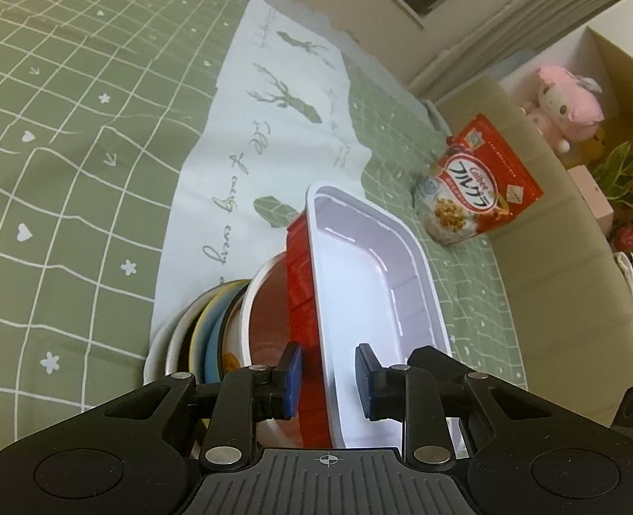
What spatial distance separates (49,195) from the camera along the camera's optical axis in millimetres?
232

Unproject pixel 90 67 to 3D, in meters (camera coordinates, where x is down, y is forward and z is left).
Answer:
(-0.224, 0.310, 0.267)

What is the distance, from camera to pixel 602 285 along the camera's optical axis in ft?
2.095

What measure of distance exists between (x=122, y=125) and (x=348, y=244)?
0.811 feet

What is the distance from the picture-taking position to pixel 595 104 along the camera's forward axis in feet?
3.150

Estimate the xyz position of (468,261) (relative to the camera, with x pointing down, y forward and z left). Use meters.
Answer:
(0.007, 0.780, -0.354)

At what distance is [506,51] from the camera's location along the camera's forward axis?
162.1 centimetres

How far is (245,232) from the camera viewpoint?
1.211ft

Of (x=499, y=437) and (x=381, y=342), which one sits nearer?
(x=499, y=437)

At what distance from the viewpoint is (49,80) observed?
0.265 meters

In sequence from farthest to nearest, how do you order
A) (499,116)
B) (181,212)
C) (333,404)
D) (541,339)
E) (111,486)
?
(499,116), (541,339), (181,212), (333,404), (111,486)

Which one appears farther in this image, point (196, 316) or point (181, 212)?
point (181, 212)

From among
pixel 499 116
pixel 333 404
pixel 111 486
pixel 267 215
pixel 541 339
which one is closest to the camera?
pixel 111 486

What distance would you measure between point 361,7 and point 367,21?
97mm

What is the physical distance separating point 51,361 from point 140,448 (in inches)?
7.69

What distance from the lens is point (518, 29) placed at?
1511 millimetres

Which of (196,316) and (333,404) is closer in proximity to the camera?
(333,404)

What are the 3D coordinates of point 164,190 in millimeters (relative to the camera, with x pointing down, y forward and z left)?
(-66, 322, 148)

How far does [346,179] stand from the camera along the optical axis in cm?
56.8

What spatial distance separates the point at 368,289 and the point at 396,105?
90.9 centimetres

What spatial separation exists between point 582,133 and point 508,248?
2.330 feet

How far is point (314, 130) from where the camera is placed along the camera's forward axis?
1.776 feet

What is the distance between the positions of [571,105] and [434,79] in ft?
3.398
